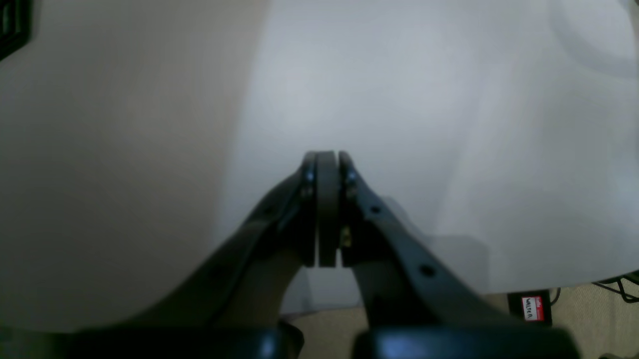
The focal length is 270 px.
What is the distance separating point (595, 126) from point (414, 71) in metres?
0.126

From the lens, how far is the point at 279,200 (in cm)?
9.2

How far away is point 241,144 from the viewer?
9.03 inches

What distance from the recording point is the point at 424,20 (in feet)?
0.647

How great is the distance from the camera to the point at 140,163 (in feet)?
0.810

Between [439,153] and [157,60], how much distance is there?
25.2 cm

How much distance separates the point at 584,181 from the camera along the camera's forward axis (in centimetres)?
18.3

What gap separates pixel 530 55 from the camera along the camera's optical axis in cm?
18.5

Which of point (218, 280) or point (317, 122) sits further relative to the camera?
point (317, 122)

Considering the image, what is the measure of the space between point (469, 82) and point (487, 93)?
0.015 metres

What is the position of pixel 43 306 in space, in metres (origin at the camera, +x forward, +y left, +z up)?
(0.275, 0.292, -0.129)

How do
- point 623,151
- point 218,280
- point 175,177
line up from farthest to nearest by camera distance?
point 175,177, point 623,151, point 218,280

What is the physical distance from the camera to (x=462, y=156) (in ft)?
0.648

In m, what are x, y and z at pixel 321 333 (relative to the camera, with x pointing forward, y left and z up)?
(1.051, 0.012, -0.589)

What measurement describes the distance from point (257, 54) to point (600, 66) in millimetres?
245

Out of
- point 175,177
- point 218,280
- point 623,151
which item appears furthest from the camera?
point 175,177

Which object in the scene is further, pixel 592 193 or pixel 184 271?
pixel 184 271

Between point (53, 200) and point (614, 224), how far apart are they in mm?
475

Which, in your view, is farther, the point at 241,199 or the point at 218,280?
the point at 241,199

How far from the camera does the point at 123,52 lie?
0.243m

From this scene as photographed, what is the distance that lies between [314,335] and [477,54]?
1.115 m

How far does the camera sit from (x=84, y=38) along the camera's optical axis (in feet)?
0.814

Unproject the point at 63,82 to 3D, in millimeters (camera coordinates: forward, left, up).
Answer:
(255, 250, 96)
